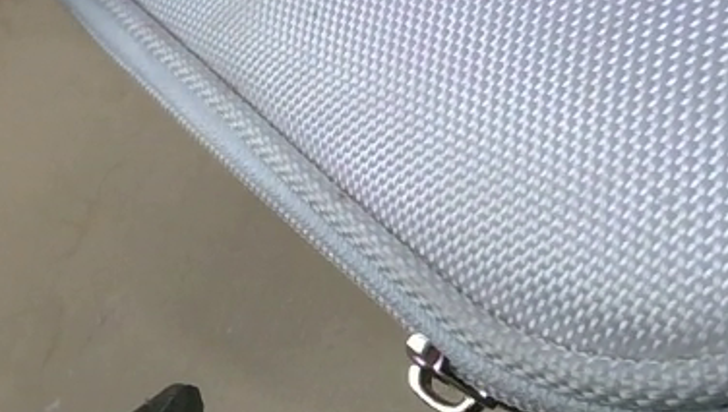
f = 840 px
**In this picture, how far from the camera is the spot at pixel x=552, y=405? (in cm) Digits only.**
9.2

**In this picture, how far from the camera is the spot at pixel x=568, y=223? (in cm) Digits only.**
9.6

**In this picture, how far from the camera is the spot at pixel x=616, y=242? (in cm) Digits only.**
9.1

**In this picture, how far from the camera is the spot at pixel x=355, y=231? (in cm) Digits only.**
11.4

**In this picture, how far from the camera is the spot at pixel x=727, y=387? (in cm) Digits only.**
8.1

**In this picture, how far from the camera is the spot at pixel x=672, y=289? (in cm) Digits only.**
8.6

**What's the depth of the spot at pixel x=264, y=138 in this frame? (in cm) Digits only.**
12.9

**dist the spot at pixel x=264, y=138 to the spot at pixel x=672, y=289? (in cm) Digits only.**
6.6

